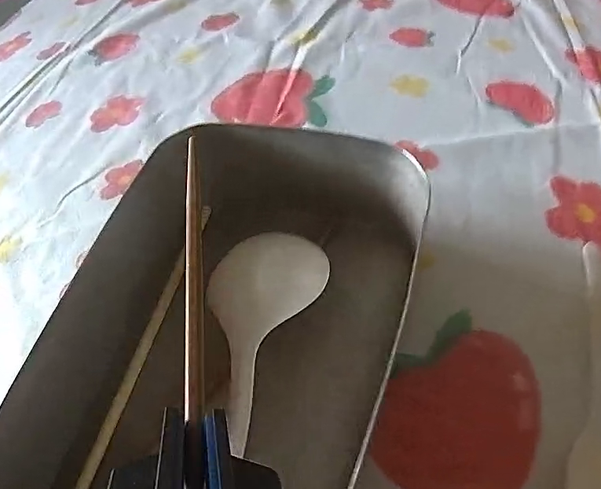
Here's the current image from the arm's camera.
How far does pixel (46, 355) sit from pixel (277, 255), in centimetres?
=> about 10 centimetres
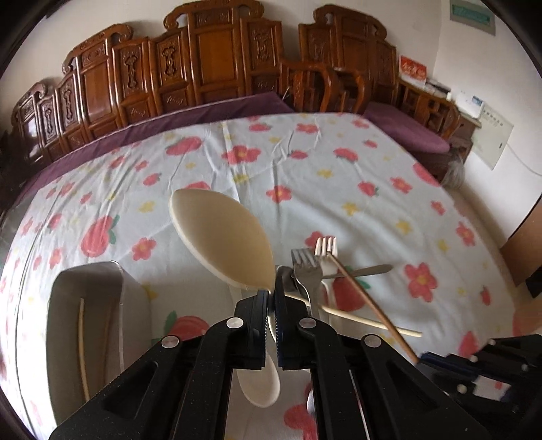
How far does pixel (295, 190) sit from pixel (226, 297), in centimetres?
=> about 17 centimetres
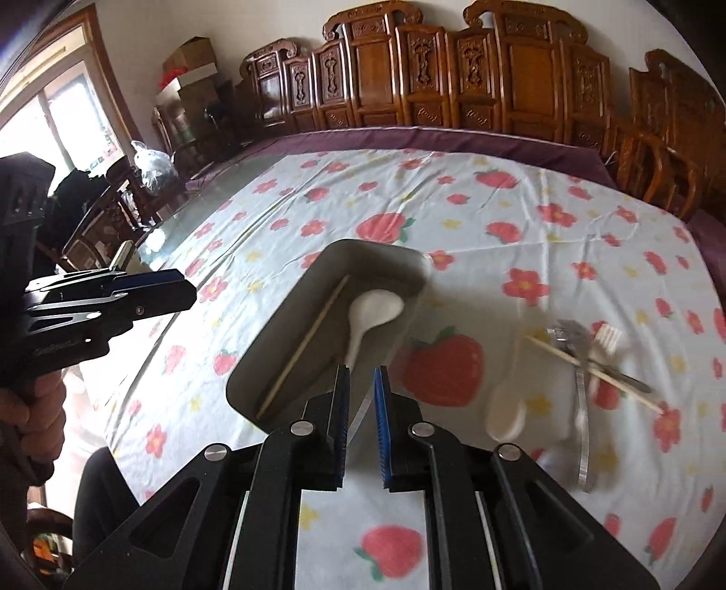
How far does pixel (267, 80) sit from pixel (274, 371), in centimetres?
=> about 179 centimetres
